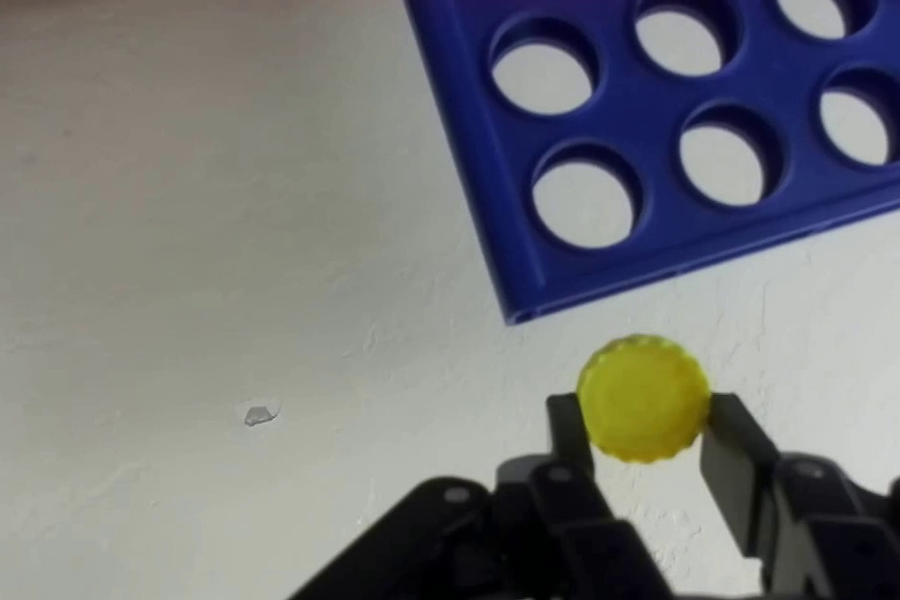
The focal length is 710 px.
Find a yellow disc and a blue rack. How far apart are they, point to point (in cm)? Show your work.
Yellow disc: at (645, 393), depth ≈ 16.1 cm
Blue rack: at (885, 64), depth ≈ 16.6 cm
Gap in the image plane ≈ 9.6 cm
Depth gap = 16.6 − 16.1 = 0.5 cm
Total distance = √(gap in the image plane² + depth gap²) = √(9.6² + 0.5²) = 9.6 cm
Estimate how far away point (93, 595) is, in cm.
32.0
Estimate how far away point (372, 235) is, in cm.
36.6
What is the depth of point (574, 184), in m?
0.391
